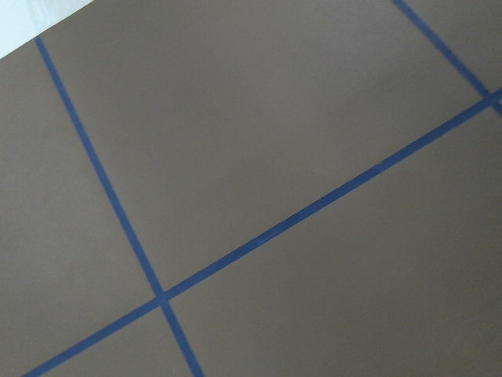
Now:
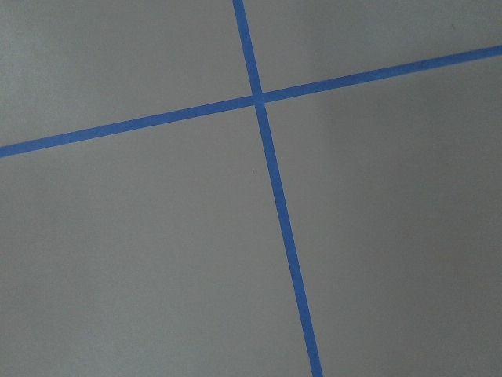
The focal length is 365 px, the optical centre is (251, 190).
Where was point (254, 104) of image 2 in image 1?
[159, 305]
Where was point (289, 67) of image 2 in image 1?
[181, 261]
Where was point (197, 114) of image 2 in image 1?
[114, 331]
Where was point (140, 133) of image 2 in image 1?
[70, 364]
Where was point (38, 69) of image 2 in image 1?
out of view
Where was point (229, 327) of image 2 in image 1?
out of view
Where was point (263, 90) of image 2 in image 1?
[164, 289]
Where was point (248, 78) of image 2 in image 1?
[149, 283]
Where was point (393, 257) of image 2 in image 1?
out of view
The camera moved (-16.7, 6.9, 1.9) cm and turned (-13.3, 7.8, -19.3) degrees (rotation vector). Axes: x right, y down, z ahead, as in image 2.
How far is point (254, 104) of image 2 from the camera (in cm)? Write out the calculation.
In image 1: (159, 305)
Lens distortion: small
With the camera's turn undone = (159, 305) rotated by (13.3, -7.8, 19.3) degrees = (89, 176)
Parallax in x = 89 - 254 = -165 px
Pixels from centre = 89 - 251 = -162 px
Depth = (focal length · move right - pixels from centre · move ahead) / parallax = (365 · (-16.7) - (-162) · 1.9) / (-165) = (-6095.5 - (-307.8)) / (-165) = -5787.7 / (-165) = 35.1 cm
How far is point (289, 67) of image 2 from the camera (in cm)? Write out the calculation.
In image 1: (181, 261)
Lens distortion: small
With the camera's turn undone = (181, 261) rotated by (13.3, -7.8, 19.3) degrees = (123, 142)
Parallax in x = 123 - 289 = -166 px
Pixels from centre = 123 - 251 = -128 px
Depth = (focal length · move right - pixels from centre · move ahead) / parallax = (365 · (-16.7) - (-128) · 1.9) / (-166) = (-6095.5 - (-243.2)) / (-166) = -5852.3 / (-166) = 35.3 cm
